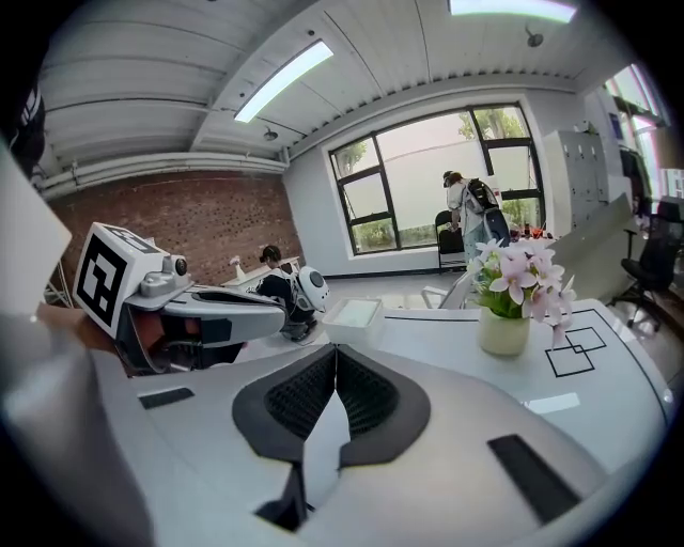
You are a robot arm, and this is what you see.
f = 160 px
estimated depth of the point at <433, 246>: 99in
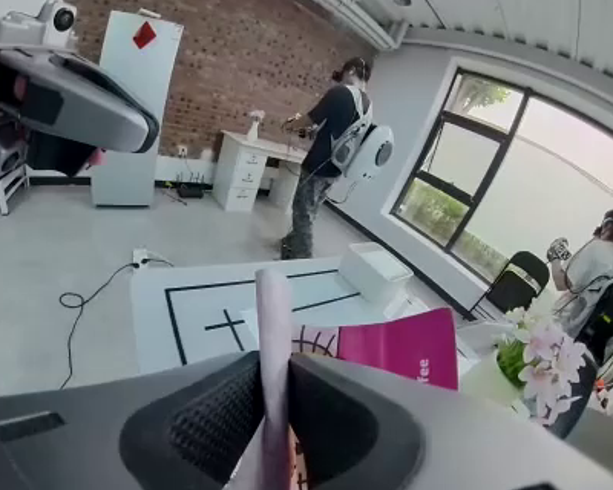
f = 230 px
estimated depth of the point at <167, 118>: 74in
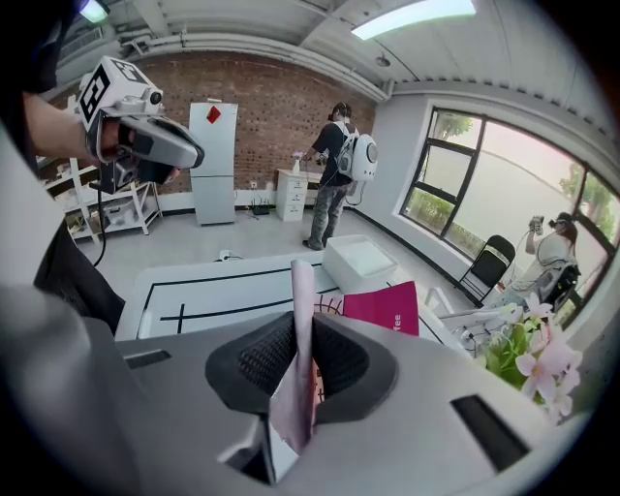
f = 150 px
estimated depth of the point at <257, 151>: 80in
